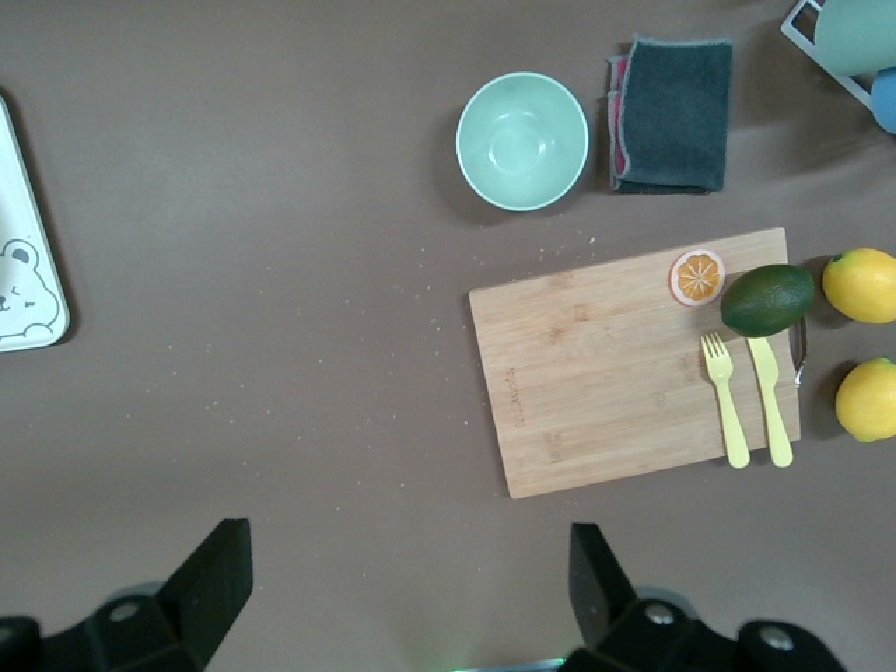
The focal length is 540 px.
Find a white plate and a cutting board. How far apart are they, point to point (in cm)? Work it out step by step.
White plate: pixel (32, 301), depth: about 56.6 cm
Cutting board: pixel (602, 392), depth: about 58.3 cm
Gap across the image: about 61.2 cm
Depth gap = 58.3 - 56.6 = 1.7 cm
Straight-line distance = sqrt(gap across the image^2 + depth gap^2) = sqrt(61.2^2 + 1.7^2) = 61.2 cm
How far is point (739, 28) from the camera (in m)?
0.525
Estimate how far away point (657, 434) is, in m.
0.594
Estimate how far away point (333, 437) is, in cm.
60.6
